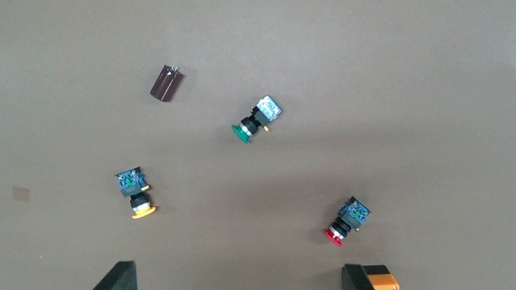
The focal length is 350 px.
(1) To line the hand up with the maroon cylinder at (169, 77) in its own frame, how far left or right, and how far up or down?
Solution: Left by 13.3 centimetres / up by 11.4 centimetres.
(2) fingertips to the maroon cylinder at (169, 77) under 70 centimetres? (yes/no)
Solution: Yes.
